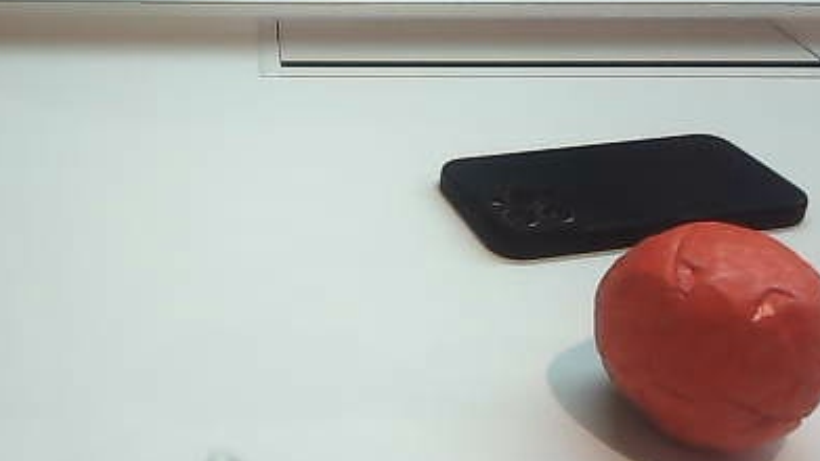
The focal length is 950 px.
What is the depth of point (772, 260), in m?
0.306
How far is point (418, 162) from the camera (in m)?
0.515
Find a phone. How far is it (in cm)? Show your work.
Position in the image: (540, 204)
Edges: (460, 212), (786, 178)
Apparent size = sqrt((786 - 460)^2 + (212 - 178)^2) = 328 px
Physical size: about 17.0 cm
Depth = focal length * physical size / apparent size = 950 * 17.0 / 328 = 49.2 cm
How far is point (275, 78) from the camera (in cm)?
61.6
